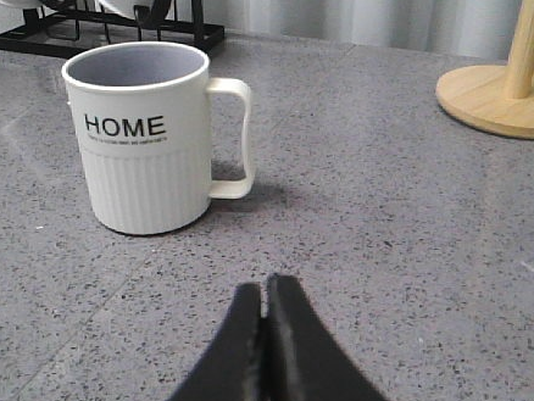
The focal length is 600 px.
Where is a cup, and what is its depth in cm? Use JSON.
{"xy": [140, 95], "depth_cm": 31.2}
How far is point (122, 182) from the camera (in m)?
0.341
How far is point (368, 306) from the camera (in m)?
0.308
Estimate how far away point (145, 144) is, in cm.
32.8
